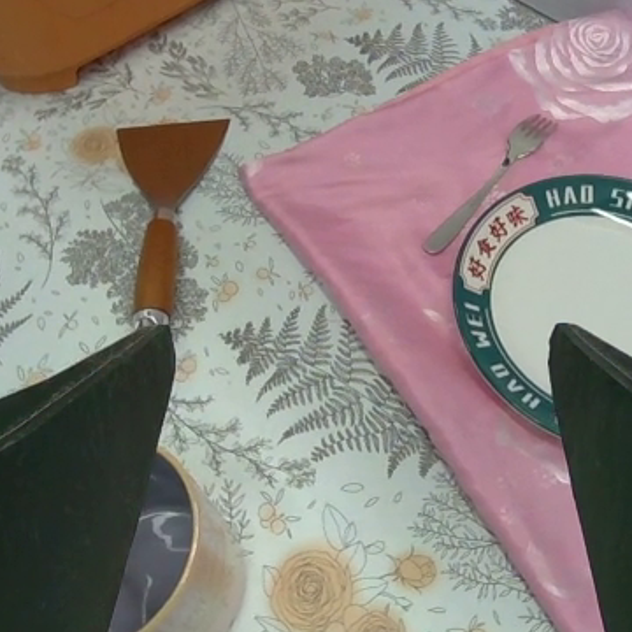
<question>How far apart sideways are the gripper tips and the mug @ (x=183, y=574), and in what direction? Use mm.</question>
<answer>67 millimetres left to line up with the mug @ (x=183, y=574).</answer>
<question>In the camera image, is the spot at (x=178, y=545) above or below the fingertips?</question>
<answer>In the camera image, the spot at (x=178, y=545) is below the fingertips.</answer>
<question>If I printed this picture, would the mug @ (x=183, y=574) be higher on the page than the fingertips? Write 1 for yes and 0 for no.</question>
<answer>0.</answer>
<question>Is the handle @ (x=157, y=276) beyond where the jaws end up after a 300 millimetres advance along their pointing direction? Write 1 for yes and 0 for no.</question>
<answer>0</answer>
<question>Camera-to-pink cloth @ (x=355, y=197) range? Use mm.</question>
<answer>496 millimetres.</answer>
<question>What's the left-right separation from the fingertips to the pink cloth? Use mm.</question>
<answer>That's 7 millimetres left.</answer>
